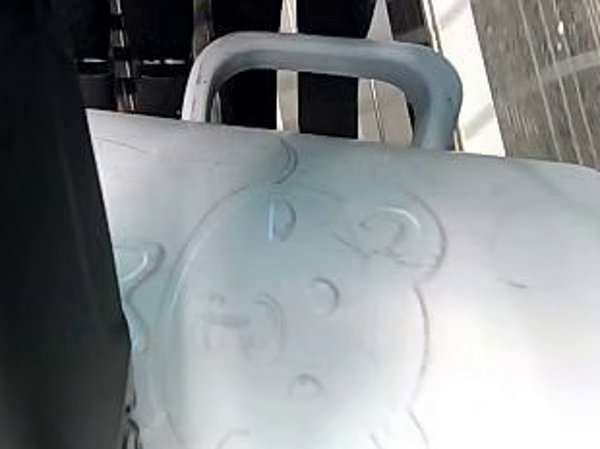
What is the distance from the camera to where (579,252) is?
0.273 ft

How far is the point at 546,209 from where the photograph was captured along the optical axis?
3.40 inches

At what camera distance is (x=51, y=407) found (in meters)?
0.052

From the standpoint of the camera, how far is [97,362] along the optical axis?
0.199 feet

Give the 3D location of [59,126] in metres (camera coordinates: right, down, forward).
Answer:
(-0.023, -0.009, 0.052)

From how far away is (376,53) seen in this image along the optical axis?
0.113m

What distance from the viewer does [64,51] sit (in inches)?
2.20

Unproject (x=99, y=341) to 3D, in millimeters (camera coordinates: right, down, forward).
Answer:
(-21, 12, 61)

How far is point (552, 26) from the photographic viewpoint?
659 mm

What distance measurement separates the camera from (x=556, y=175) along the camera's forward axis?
90 millimetres

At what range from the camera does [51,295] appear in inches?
1.99

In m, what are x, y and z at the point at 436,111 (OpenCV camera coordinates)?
(0.024, -0.021, 0.109)
